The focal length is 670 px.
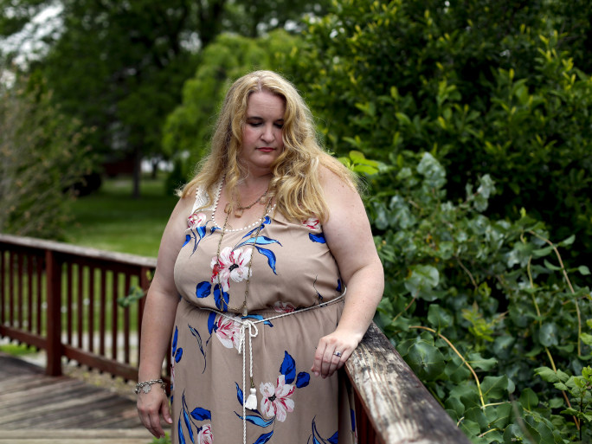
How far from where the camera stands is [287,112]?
1.98 metres

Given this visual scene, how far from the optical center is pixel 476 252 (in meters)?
2.84

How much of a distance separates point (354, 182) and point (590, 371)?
92 centimetres

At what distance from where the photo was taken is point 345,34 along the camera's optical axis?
396cm

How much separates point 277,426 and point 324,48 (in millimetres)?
2895

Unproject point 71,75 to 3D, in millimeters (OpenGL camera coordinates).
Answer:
(-8214, 5349, -24239)

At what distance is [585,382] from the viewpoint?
205 centimetres

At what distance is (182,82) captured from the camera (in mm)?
25617

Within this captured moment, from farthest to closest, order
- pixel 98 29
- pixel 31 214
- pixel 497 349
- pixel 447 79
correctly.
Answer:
pixel 98 29, pixel 31 214, pixel 447 79, pixel 497 349

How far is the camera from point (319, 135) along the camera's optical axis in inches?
97.0

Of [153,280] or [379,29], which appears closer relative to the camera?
[153,280]

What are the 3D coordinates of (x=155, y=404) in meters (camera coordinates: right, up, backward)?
(-0.46, -0.60, -2.17)

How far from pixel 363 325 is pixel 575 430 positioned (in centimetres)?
98

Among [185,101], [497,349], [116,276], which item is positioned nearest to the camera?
[497,349]

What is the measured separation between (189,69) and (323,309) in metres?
25.0

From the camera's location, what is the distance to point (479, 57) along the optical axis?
344cm

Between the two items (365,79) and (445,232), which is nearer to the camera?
(445,232)

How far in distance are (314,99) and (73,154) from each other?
9.82m

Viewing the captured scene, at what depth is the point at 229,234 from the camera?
6.42 ft

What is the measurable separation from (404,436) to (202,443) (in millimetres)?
932

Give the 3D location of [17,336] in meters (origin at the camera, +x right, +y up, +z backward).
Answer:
(-2.22, -0.91, -5.29)

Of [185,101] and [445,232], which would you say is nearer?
[445,232]

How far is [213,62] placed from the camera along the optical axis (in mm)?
21451
